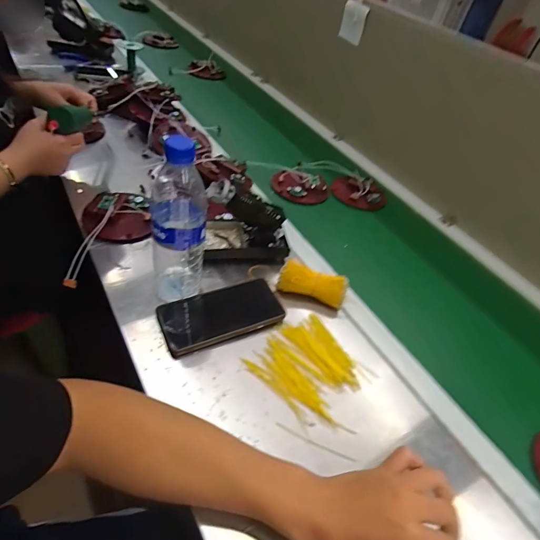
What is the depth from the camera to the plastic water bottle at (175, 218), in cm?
47.1
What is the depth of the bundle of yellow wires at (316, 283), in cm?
55.6
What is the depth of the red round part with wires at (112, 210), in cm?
59.9
